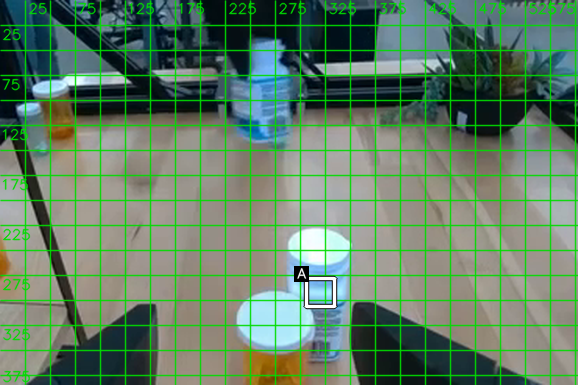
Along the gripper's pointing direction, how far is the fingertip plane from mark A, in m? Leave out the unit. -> 0.189
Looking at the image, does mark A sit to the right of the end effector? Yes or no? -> yes
